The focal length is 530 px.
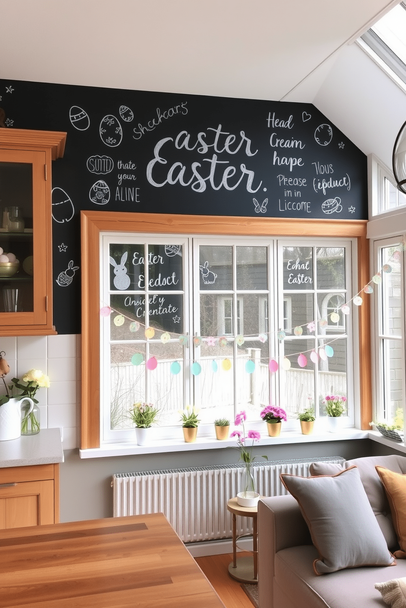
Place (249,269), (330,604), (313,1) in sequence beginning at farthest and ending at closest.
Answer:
1. (249,269)
2. (313,1)
3. (330,604)

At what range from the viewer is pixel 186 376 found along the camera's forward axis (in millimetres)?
3561

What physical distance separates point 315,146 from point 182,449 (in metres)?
2.26

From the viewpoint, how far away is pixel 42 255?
2.88 m

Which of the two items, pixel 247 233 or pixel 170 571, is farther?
pixel 247 233

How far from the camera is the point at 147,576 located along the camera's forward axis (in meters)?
1.12

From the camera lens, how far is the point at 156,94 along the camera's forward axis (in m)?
3.43

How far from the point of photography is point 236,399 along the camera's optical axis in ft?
11.9

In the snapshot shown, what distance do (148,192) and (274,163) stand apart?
2.97ft

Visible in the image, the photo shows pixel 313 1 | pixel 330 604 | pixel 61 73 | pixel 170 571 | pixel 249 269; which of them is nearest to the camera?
pixel 170 571

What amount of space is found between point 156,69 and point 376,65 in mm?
1280

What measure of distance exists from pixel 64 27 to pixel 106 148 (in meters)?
0.80

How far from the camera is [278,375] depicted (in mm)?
3729

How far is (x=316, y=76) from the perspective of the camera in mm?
3326

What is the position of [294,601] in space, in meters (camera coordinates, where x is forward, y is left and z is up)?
(2.30, -0.39, -1.28)

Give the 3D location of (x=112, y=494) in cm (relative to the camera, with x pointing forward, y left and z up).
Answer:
(330, 56, -118)

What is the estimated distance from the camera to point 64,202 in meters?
3.29

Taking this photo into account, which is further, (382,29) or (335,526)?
(382,29)

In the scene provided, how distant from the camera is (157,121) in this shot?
135 inches

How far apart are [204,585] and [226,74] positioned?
9.61ft

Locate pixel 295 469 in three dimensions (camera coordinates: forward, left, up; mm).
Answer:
(3547, -617, -1104)

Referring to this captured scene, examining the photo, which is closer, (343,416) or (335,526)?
(335,526)

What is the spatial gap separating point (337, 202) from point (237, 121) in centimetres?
90
